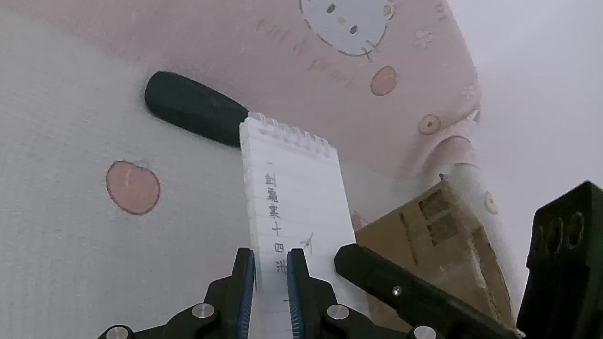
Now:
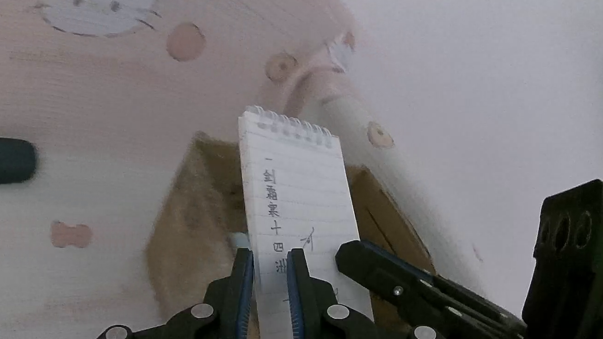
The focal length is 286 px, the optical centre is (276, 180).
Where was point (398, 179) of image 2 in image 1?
[499, 237]
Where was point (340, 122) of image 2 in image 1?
[466, 183]
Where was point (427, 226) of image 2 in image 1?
[511, 275]
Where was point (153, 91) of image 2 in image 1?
[351, 113]
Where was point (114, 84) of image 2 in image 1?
[329, 95]
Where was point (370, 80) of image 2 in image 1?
[485, 155]
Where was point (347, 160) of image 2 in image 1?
[465, 213]
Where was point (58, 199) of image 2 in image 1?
hidden
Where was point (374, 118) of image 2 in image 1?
[488, 186]
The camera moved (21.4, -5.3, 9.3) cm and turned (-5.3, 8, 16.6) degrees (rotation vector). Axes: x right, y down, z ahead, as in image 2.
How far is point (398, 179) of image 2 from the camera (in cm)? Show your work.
Match in image 1: (499, 237)
Lens distortion: too large to triangulate
Depth ≈ 42.6 cm
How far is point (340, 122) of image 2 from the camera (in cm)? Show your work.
Match in image 1: (466, 183)
Lens distortion: too large to triangulate
Depth ≈ 49.6 cm
